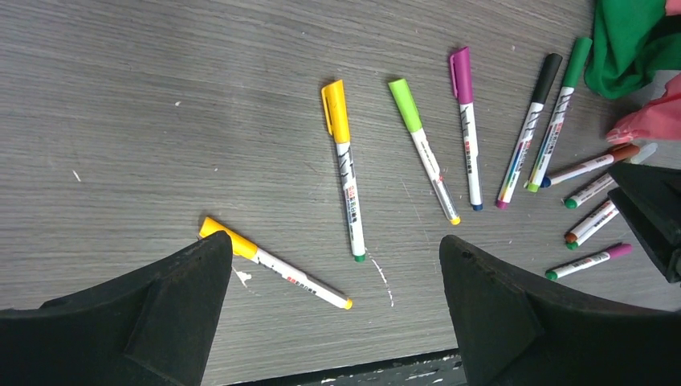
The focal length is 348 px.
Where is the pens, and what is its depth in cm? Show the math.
Pixel: (350, 201)
Edge pixels: (331, 83), (355, 260)
Span in pixels = √((355 − 331)² + (260 − 83)²) = 179 px
Physical span ≈ 13.8 cm
Distance = focal length × physical span ÷ span in pixels = 348 × 13.8 ÷ 179 = 26.8 cm
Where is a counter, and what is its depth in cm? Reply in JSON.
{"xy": [120, 97], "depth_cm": 19.2}
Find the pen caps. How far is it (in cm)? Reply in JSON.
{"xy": [336, 111], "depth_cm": 23.2}
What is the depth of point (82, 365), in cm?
6.3
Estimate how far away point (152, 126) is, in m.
0.203
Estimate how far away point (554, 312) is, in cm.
6.8
